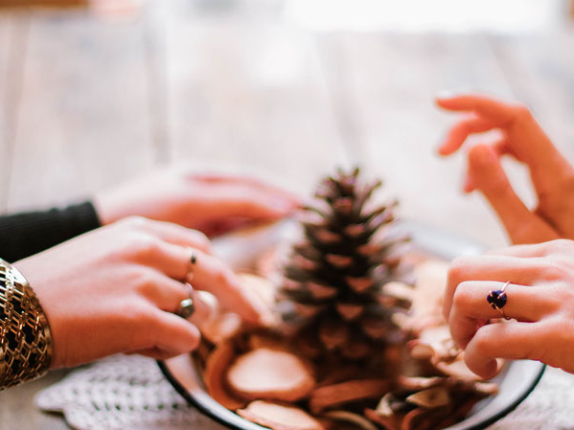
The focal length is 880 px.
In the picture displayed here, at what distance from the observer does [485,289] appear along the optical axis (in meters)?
0.58

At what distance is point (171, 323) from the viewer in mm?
617

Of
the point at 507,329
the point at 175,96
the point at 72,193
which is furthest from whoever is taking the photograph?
the point at 175,96

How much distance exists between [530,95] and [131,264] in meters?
0.71

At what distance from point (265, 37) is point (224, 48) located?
0.07 meters

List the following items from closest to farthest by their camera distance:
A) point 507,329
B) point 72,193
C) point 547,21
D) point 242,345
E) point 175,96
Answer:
point 507,329 → point 242,345 → point 72,193 → point 175,96 → point 547,21

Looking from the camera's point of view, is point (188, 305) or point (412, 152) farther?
point (412, 152)

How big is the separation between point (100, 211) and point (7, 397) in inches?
7.3

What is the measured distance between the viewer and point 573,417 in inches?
26.7

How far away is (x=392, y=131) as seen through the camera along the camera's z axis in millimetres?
1092

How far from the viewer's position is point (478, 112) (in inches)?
29.3

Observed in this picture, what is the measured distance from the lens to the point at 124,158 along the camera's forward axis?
3.40 feet

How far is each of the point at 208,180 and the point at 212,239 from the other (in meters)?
0.07

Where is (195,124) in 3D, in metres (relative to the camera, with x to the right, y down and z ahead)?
(-0.11, -0.11, 1.10)

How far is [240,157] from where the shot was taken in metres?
1.04

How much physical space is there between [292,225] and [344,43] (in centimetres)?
55

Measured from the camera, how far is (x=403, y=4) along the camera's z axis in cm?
198

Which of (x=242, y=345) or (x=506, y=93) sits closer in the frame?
(x=242, y=345)

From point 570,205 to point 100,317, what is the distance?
374 mm

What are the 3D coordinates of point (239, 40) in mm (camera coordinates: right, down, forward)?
(-70, -256, 1290)

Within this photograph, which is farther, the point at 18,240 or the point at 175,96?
the point at 175,96

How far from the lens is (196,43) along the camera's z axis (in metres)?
1.28

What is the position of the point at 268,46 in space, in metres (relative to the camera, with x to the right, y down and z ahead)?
(-0.03, -0.25, 1.28)
